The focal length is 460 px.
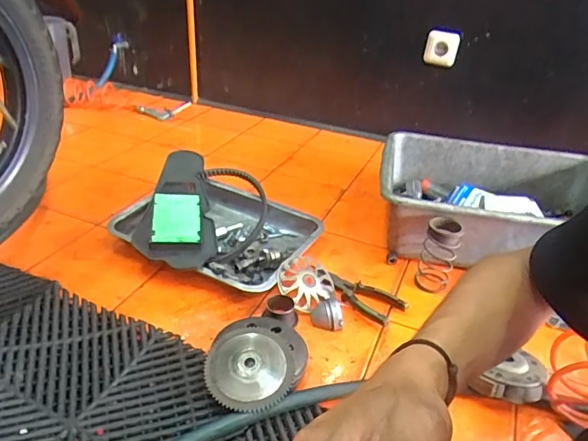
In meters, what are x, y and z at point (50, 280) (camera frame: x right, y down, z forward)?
(-0.401, 0.099, 0.766)

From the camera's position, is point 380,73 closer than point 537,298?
No

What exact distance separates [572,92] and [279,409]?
1.062m

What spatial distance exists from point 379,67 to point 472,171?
0.409 metres

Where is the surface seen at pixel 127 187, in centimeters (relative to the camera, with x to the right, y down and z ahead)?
(-40.1, -8.0, 111.8)

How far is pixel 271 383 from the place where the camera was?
591 mm

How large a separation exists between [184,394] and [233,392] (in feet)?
0.255

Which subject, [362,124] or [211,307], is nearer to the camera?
[211,307]

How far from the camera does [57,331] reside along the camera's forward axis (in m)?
0.683

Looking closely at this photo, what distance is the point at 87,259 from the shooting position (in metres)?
0.849

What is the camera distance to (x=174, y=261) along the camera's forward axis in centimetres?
77.1

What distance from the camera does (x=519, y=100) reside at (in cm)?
118.0

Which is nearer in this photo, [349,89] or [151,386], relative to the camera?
[151,386]

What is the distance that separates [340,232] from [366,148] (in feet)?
1.418

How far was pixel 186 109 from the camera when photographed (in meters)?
1.442

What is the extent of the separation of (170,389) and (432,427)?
1.607 ft

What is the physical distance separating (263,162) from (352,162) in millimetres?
235

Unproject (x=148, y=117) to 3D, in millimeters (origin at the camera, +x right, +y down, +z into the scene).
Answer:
(-450, -318, 1432)

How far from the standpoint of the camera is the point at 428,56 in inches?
48.02

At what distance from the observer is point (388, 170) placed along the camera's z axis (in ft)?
2.857

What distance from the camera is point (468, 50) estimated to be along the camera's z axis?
1.183 metres

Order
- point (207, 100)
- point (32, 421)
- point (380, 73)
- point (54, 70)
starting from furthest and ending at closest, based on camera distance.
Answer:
point (207, 100)
point (380, 73)
point (54, 70)
point (32, 421)

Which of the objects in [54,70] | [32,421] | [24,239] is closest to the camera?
[32,421]
